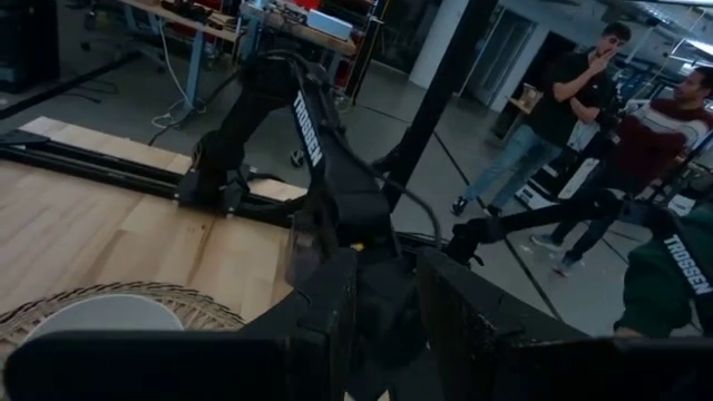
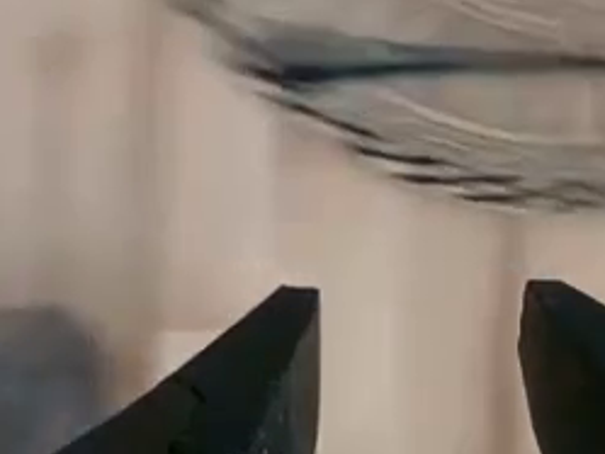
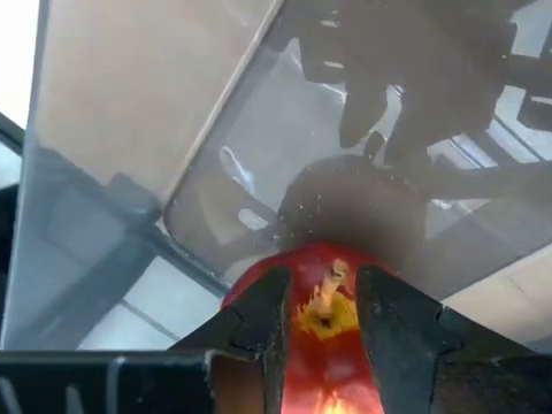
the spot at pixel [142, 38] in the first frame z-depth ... 3.64 meters
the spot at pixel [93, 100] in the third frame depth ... 0.14 meters
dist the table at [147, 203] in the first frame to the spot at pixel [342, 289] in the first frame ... 0.75 meters
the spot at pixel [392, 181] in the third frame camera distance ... 0.12 meters
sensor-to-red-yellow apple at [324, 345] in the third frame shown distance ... 0.10 meters
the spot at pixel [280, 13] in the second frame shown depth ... 0.27 meters
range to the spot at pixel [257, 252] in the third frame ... 0.16 meters
